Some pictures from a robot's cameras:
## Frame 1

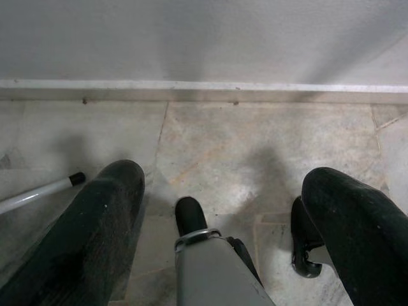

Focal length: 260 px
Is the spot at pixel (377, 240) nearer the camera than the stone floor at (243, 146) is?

yes

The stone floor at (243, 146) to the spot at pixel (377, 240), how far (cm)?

That's roughly 60.9 centimetres.

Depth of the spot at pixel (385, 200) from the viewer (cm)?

Depth: 7.0 centimetres.

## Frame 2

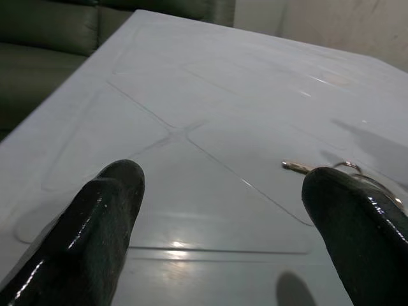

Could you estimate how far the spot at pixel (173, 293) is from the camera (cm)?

Close to 9.7 centimetres.

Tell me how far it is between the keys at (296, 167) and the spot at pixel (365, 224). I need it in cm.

Looks like 12.0 centimetres.

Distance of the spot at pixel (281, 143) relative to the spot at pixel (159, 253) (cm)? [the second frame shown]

Looks like 14.4 centimetres.

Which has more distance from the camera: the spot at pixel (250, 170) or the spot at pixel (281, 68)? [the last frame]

The spot at pixel (281, 68) is further.

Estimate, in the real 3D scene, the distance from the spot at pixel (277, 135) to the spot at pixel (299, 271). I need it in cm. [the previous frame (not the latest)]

Around 34.3 centimetres.

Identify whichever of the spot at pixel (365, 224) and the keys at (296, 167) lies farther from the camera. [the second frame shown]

The keys at (296, 167), it's more distant.

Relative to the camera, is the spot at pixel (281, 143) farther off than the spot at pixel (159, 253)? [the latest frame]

yes

